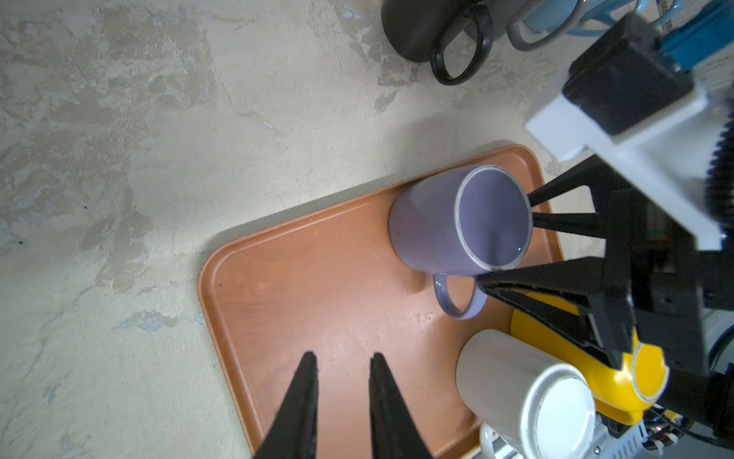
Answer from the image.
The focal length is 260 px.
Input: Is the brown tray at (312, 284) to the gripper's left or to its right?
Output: left
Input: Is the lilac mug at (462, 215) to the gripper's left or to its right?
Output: right
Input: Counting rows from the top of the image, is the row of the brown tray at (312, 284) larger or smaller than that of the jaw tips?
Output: smaller
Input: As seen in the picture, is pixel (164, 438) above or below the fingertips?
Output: below
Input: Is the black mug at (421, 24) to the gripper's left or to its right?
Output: right
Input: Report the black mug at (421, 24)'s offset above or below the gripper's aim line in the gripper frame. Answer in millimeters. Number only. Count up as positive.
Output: 133
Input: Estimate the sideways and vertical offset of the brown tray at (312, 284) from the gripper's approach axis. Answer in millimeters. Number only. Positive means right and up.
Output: -34, -65
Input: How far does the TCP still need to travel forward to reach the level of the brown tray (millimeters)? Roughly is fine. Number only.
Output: 125
